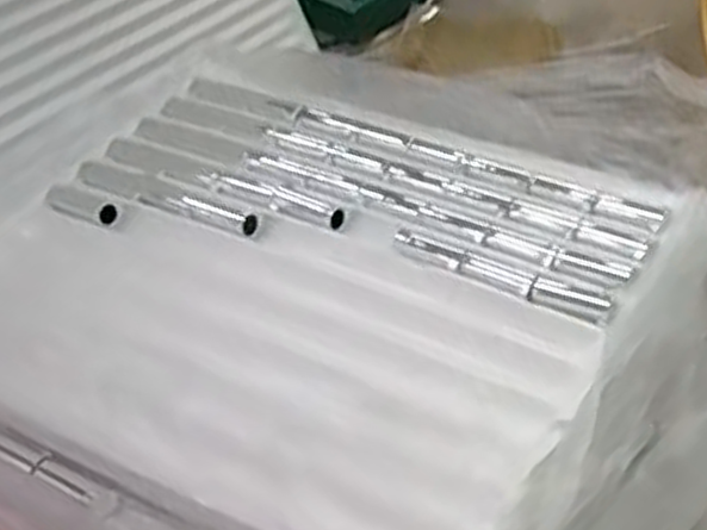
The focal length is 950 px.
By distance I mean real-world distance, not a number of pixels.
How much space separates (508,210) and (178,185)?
0.23 meters

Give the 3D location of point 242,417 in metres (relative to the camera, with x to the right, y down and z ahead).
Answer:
(-0.056, 0.081, 0.516)

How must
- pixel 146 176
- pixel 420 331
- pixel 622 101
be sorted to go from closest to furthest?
pixel 420 331, pixel 146 176, pixel 622 101

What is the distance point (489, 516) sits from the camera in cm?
43.9

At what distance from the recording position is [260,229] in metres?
0.66

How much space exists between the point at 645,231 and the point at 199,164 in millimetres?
320

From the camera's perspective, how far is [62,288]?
64.8cm

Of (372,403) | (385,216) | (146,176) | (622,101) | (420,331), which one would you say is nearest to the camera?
(372,403)

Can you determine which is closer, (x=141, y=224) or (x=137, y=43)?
(x=141, y=224)

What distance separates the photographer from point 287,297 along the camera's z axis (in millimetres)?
597

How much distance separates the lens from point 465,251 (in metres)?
0.60

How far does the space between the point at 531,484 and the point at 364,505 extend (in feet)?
0.27

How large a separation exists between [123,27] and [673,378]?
1.849ft

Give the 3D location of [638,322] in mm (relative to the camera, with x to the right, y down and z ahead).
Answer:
(159, 32, 515)

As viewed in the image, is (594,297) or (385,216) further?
(385,216)

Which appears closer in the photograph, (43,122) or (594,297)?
(594,297)

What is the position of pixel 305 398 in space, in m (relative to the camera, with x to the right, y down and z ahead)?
(-0.024, 0.072, 0.520)

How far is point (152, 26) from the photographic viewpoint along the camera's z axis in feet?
2.89

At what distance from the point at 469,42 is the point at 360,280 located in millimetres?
463

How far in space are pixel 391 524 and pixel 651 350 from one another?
0.18 metres

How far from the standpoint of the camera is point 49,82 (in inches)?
32.21

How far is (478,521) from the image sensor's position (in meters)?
0.44

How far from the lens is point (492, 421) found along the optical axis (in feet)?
1.62
